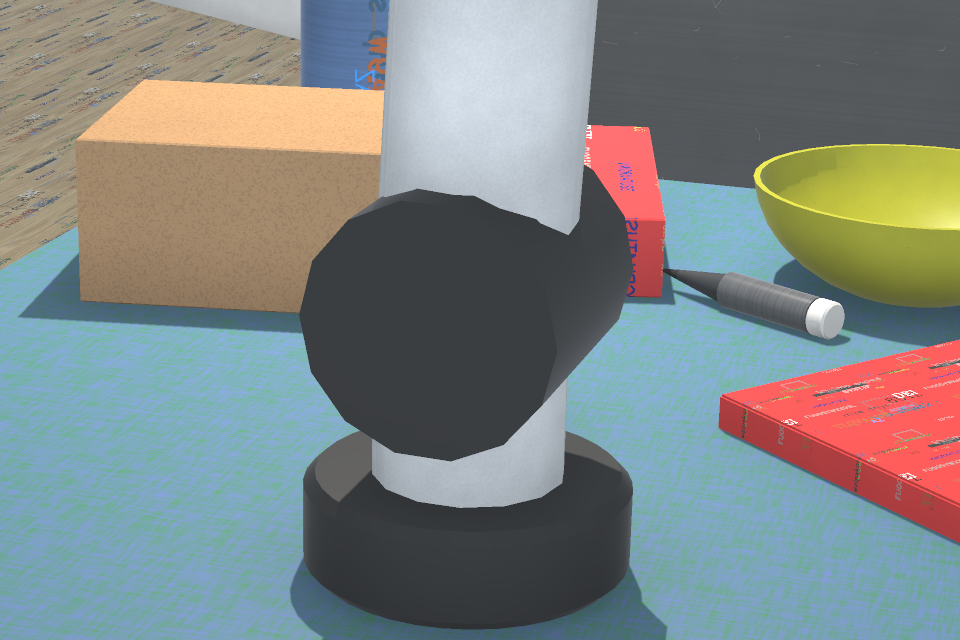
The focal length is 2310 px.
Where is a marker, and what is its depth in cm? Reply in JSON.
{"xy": [767, 301], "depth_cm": 106.5}
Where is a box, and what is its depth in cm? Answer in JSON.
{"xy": [221, 191], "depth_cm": 105.4}
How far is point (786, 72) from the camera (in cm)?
148.2
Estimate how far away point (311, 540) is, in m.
0.78
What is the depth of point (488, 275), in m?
0.72
